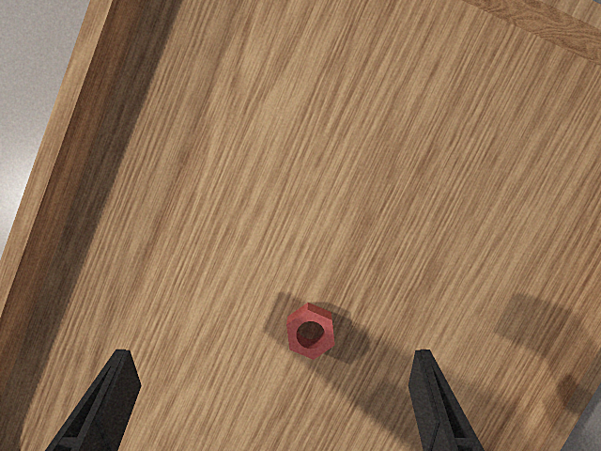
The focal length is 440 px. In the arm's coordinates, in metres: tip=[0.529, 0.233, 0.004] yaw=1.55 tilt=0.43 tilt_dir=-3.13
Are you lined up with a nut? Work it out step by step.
Nut: at (307, 344)
Spot straight below the gripper: (283, 311)
Error right in the picture ≈ 0.010 m
Error up in the picture ≈ -0.013 m
Picture right, in the arm's axes = (cos(yaw), sin(yaw)) = (cos(1.55), sin(1.55)) = (0.021, 1.000)
Picture up, in the arm's axes = (-sin(yaw), cos(yaw)) = (-1.000, 0.021)
Move = error right × picture right + error up × picture up = 0.010 × (0.021, 1.000) + (-0.013) × (-1.000, 0.021) = (0.013, 0.010) m
Target = tip + move = (0.529, 0.233) + (0.013, 0.010) = (0.542, 0.243) m
Length of the move = √(0.013² + 0.010²) = 0.016 m
Lined up (within 0.02 m)? 0.016 < 0.02, so yes
